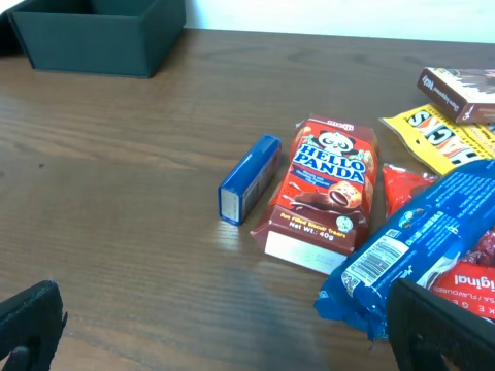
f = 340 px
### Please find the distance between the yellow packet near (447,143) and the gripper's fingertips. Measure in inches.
12.6

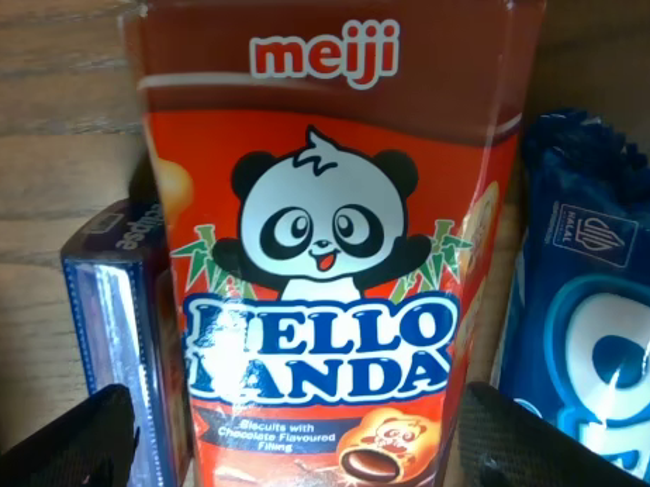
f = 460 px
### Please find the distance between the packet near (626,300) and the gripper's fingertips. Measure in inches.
2.9

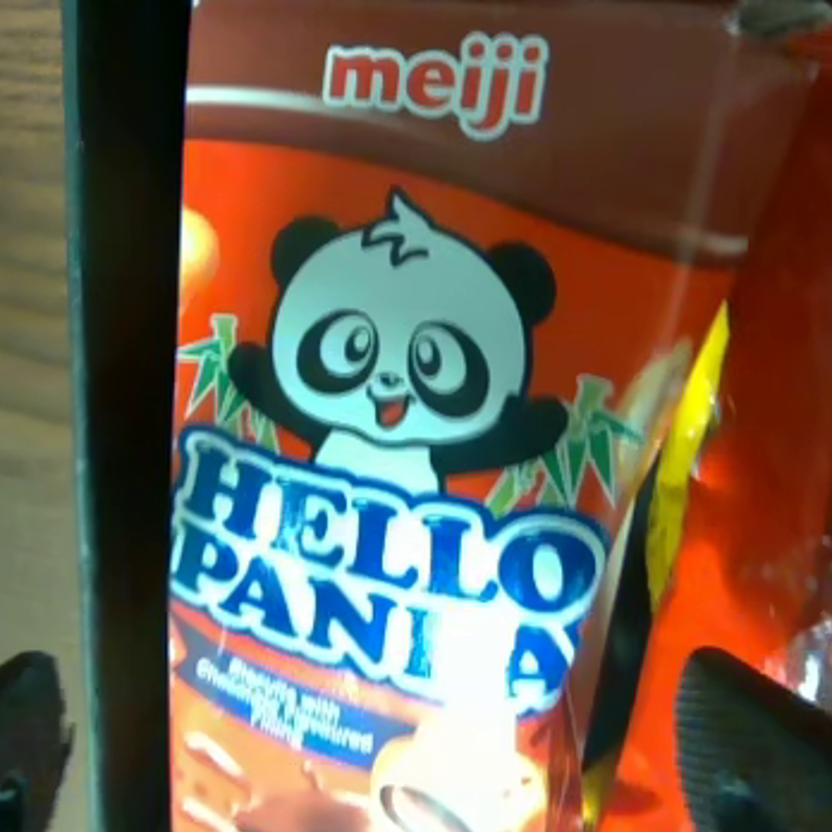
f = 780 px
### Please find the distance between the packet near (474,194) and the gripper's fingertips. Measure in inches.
2.4

